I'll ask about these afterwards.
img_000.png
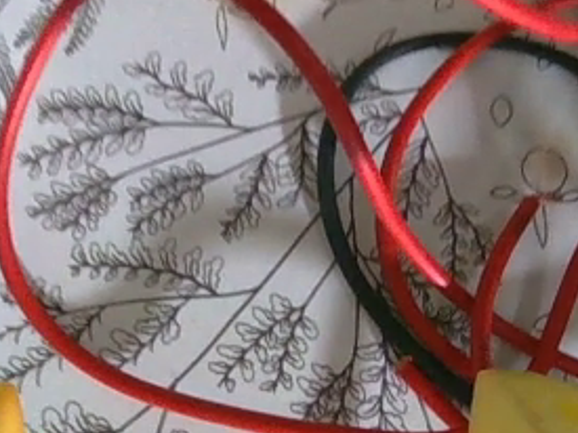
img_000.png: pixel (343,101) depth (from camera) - 6.0 in
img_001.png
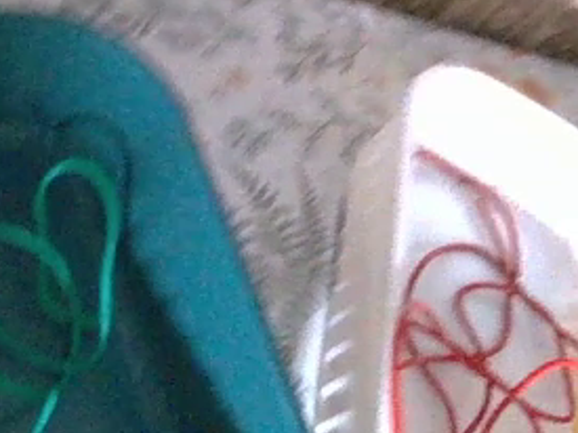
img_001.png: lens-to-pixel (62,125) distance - 12.4 in
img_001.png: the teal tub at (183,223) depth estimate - 11.3 in
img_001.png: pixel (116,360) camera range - 11.9 in
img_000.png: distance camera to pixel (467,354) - 5.8 in
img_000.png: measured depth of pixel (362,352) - 5.7 in
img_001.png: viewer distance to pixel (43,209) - 12.2 in
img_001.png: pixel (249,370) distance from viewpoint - 10.7 in
